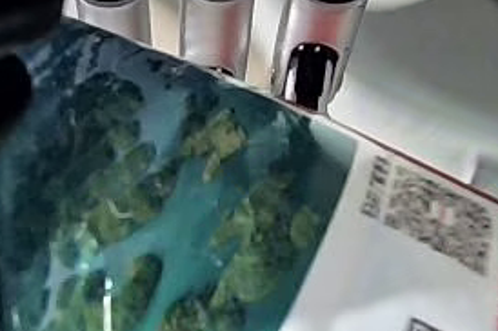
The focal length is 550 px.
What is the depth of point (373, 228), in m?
0.078
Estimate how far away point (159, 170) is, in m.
0.083
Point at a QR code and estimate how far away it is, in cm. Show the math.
Pixel: (431, 211)
Edge pixels: (391, 192), (489, 243)
Size in the image = sqrt((489 - 391)^2 + (243 - 192)^2) = 110 px
Real size: about 1.5 cm
Distance = focal length * real size / size in the image = 550 * 1.5 / 110 = 7.5 cm
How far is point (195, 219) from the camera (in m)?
0.079
